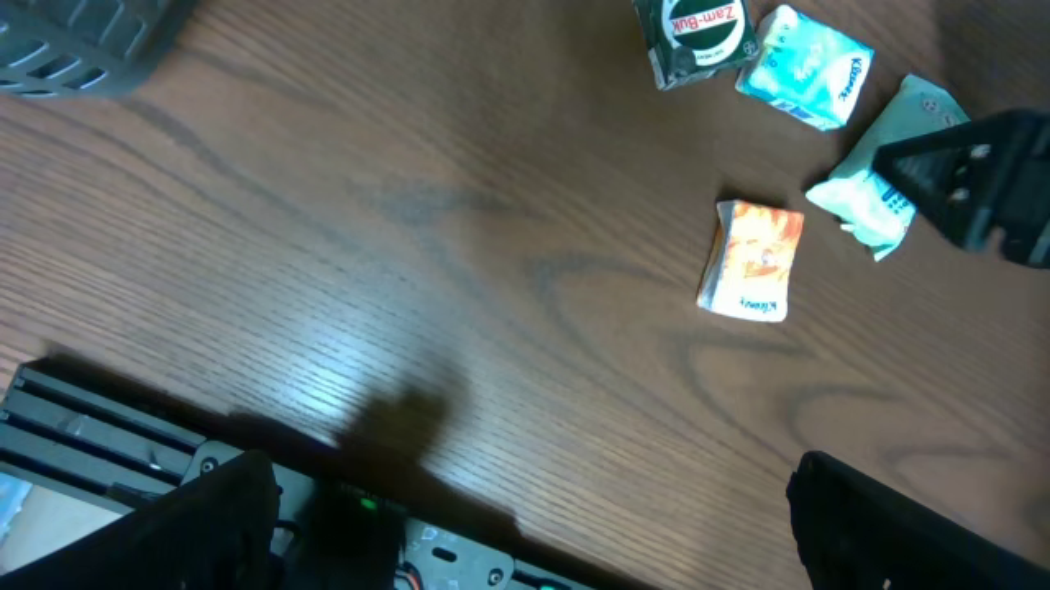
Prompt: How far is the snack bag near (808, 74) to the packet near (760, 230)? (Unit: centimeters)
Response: 10.5 centimeters

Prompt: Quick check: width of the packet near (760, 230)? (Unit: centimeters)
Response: 4.9 centimeters

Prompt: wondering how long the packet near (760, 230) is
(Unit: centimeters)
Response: 7.2 centimeters

